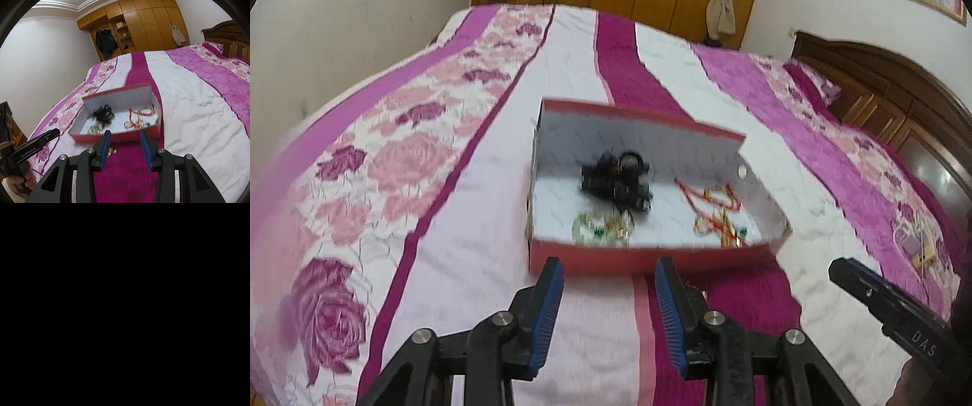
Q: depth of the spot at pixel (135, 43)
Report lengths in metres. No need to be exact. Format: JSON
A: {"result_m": 2.1}
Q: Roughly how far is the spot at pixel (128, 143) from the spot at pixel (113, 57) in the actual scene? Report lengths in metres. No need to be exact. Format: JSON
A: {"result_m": 3.3}
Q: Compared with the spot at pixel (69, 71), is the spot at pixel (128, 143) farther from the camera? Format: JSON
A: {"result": false}
